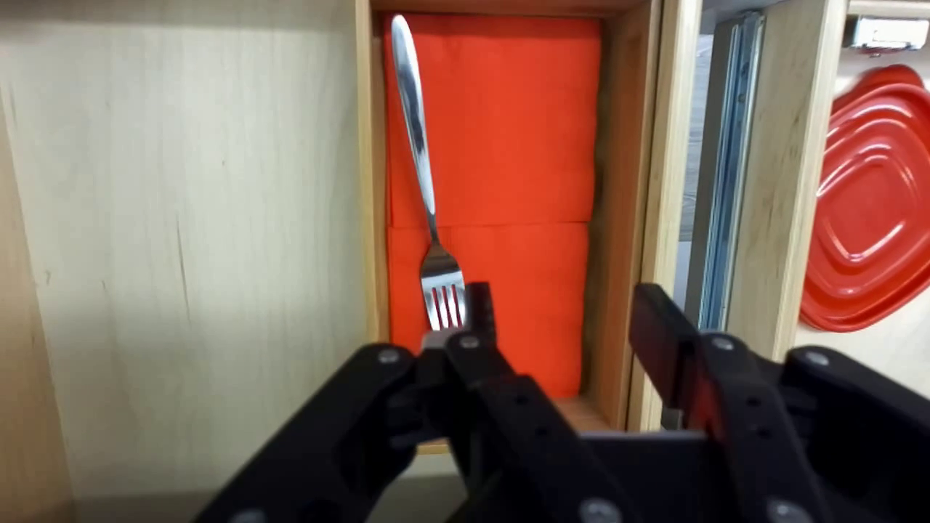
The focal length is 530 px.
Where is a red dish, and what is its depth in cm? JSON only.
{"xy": [868, 196], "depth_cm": 37.1}
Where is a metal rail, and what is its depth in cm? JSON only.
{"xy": [729, 167], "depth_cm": 33.5}
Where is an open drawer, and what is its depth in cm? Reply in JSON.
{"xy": [203, 218], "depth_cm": 32.7}
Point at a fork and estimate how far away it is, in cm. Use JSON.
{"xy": [423, 171], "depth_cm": 30.9}
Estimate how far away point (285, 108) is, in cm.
31.8
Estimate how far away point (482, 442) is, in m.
0.099
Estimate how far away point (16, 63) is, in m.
0.293
